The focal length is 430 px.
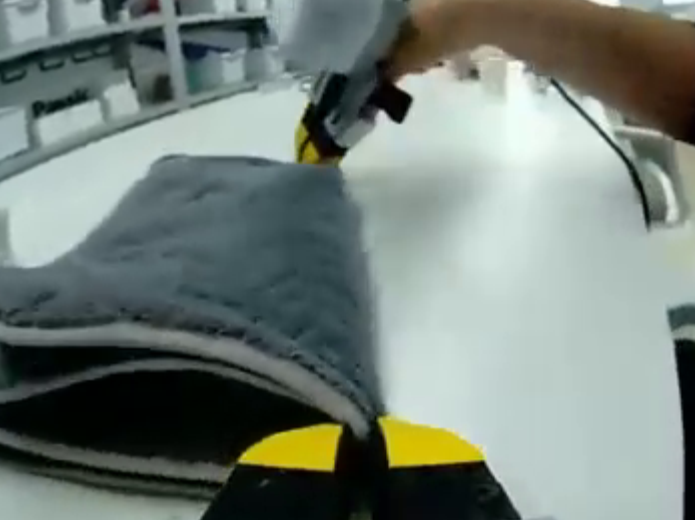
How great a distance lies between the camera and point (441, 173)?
36.8 centimetres

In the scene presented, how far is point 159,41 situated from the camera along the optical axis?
2.713m

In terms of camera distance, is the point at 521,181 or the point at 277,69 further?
the point at 277,69

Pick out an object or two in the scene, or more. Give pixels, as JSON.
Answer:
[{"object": "grey towel", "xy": [203, 299]}]

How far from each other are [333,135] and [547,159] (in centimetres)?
21.3

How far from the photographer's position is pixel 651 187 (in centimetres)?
81.3

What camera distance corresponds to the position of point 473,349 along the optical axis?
16.7 cm

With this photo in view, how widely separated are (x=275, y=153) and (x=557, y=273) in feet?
1.269

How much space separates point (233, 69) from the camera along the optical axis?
9.460 ft

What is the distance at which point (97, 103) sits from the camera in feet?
7.026

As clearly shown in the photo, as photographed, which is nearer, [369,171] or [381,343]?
[381,343]

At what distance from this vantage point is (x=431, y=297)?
20.5 centimetres

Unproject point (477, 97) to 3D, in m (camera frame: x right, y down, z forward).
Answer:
(0.248, -0.308, 0.743)

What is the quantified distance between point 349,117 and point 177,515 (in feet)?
0.906

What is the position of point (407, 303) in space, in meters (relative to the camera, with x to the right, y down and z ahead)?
(0.029, 0.021, 0.203)

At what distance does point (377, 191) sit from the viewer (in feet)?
1.128

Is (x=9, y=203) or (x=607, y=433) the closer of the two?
(x=607, y=433)

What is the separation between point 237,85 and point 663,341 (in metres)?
3.181
